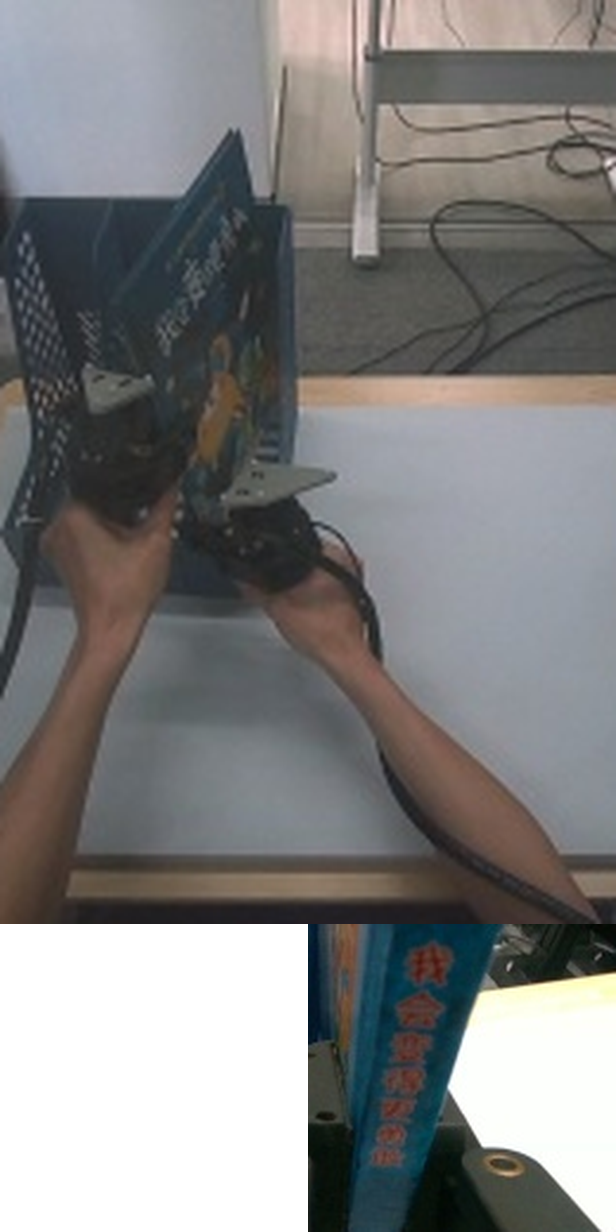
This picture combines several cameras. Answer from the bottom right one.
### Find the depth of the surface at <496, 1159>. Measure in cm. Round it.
roughly 8 cm

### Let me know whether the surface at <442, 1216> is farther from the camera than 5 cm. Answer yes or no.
yes

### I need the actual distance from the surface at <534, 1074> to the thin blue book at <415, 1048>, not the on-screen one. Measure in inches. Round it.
roughly 16 in

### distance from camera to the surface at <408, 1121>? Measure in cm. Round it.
roughly 7 cm

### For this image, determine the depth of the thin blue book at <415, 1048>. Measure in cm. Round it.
roughly 6 cm

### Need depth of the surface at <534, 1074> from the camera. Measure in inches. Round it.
roughly 18 in

